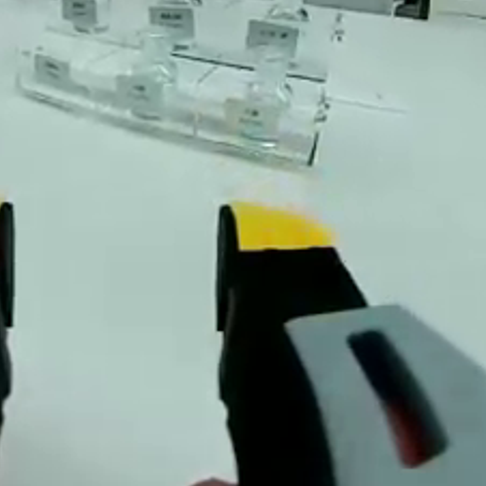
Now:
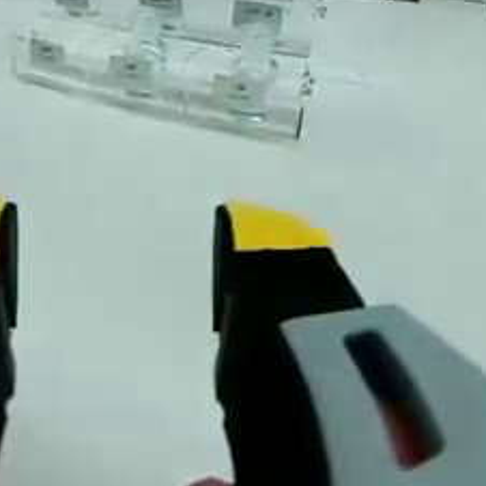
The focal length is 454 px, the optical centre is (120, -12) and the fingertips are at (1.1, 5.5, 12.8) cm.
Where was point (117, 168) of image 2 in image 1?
[123, 194]
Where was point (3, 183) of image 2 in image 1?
[1, 188]
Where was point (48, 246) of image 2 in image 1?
[50, 272]
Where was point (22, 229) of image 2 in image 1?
[18, 229]
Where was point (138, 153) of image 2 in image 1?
[146, 178]
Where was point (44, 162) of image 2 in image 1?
[48, 180]
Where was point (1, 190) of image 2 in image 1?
out of view
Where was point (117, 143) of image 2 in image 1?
[123, 165]
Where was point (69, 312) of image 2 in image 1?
[71, 327]
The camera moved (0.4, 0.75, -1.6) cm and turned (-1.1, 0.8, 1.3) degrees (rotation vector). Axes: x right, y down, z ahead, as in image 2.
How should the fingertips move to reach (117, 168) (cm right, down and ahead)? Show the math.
Same point in image 1: (123, 194)
Lens distortion: too large to triangulate
Depth by eye: about 33.5 cm
Right of the camera: about -0.3 cm
Down from the camera: about 14.1 cm
Offset = (right, down, depth) - fingertips = (-0.3, 14.1, 33.5) - (1.1, 5.5, 12.8) = (-1.4, 8.6, 20.7) cm
If I closed now, would that point be between the fingertips? no
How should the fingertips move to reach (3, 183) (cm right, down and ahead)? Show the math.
Same point in image 1: (1, 188)
Lens distortion: too large to triangulate
Depth by eye: about 30.7 cm
Right of the camera: about -8.7 cm
Down from the camera: about 14.6 cm
Offset = (right, down, depth) - fingertips = (-8.7, 14.6, 30.7) - (1.1, 5.5, 12.8) = (-9.8, 9.1, 17.9) cm
If I closed now, would that point be between the fingertips? no
